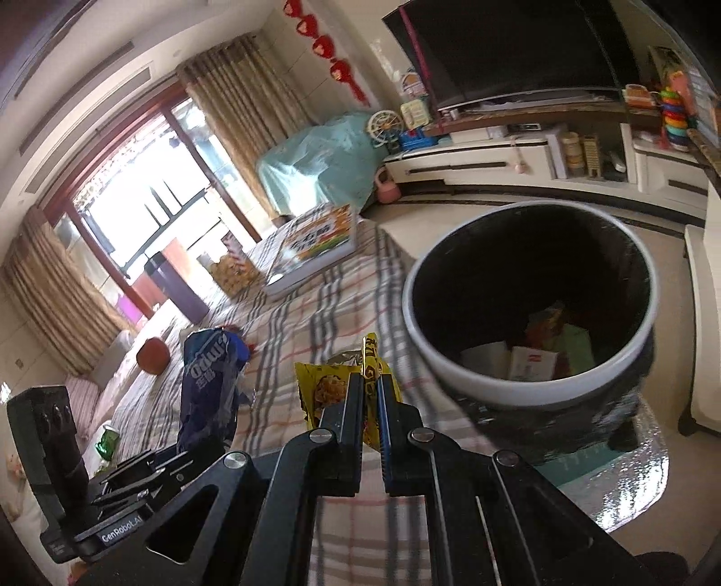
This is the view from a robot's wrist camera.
### Of the two, point (488, 298) and point (345, 94), which is closest to the camera?
point (488, 298)

### Of the two, point (382, 351) and point (228, 167), which is closest to the camera?
point (382, 351)

### Of the two, point (408, 351) and point (289, 271), which is closest to the camera?
point (408, 351)

